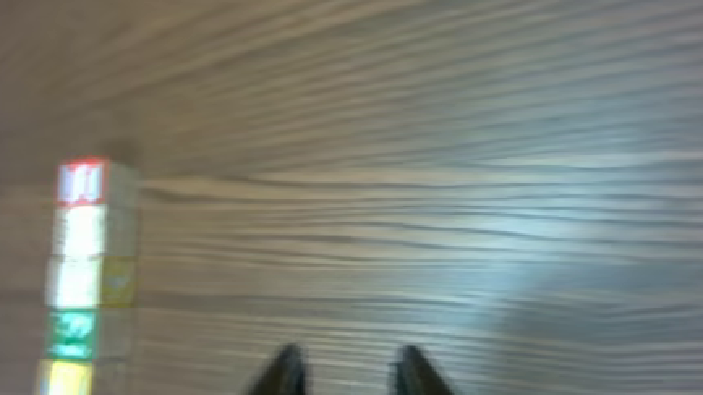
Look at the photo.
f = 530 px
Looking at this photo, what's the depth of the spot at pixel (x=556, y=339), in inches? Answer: 10.0 in
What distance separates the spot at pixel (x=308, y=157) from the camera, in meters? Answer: 0.311 m
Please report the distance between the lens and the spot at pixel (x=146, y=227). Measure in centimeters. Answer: 34.1 cm
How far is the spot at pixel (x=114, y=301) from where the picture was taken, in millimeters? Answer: 321 mm
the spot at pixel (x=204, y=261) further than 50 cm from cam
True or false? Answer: false
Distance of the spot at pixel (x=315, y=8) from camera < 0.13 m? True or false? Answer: false
